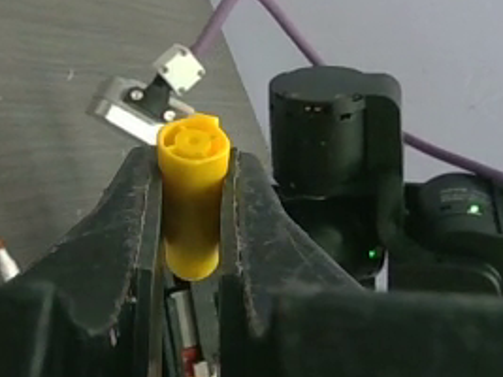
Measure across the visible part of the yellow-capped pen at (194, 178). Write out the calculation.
Actual span ≈ 3.1 cm
Endpoints: (194, 115), (194, 279)
Span in the image = 279 - 115 = 164 px
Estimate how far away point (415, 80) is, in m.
0.817
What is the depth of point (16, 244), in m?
0.428
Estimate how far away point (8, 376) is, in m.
0.032
